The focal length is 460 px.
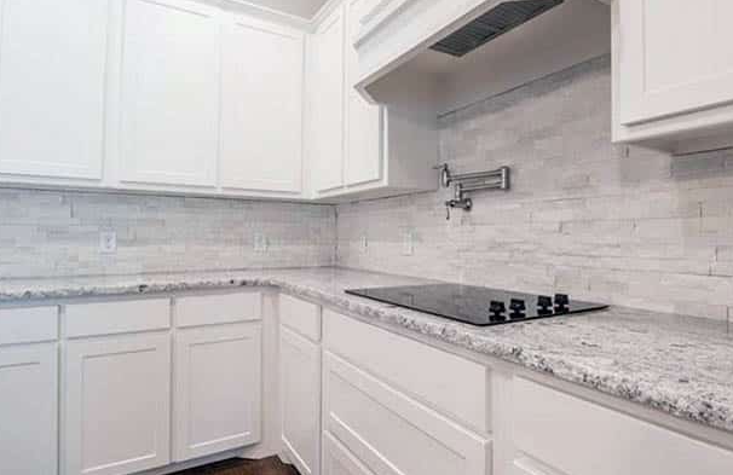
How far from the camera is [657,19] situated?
0.94 meters

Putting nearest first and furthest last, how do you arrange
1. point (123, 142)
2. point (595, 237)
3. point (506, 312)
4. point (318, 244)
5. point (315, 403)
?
point (506, 312), point (595, 237), point (315, 403), point (123, 142), point (318, 244)

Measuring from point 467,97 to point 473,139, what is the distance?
7.5 inches

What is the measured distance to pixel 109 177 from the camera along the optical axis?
2.40 meters

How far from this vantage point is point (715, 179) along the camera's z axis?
44.3 inches

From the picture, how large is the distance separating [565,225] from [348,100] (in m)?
1.37

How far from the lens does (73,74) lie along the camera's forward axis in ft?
7.60

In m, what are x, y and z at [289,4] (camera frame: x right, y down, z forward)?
(-0.52, -1.61, 3.18)

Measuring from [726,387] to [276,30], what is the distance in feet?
9.14

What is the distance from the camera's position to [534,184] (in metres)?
1.68

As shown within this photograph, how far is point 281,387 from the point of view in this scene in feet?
7.99

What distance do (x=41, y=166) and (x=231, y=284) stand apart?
1002mm

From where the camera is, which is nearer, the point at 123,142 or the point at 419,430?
the point at 419,430

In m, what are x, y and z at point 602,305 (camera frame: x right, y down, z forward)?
(0.74, 0.21, 1.37)

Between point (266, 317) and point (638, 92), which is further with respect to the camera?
point (266, 317)

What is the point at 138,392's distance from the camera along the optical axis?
7.32 ft

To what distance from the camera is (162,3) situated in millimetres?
2489

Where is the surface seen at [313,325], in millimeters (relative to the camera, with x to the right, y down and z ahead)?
(-218, 379, 2000)

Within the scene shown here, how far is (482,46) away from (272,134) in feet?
5.07

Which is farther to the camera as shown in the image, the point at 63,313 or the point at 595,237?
the point at 63,313

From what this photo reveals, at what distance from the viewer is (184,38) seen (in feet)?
8.36

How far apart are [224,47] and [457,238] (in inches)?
67.5

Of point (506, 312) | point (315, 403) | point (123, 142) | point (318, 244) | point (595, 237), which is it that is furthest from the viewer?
point (318, 244)
